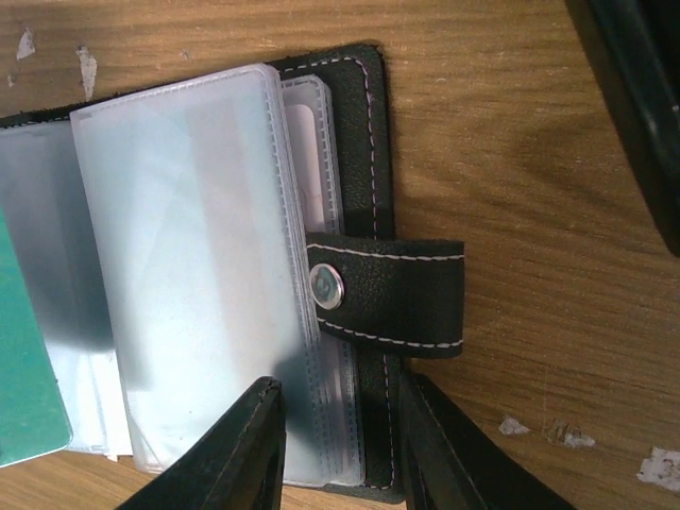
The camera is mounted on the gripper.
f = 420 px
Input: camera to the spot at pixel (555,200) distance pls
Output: 81 mm
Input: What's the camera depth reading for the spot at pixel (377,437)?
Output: 95 mm
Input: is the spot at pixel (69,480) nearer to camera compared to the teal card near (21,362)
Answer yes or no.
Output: no
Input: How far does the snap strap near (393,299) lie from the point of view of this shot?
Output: 78 mm
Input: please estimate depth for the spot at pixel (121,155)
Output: 97 mm
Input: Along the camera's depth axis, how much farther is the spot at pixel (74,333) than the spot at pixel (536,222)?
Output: 36 mm
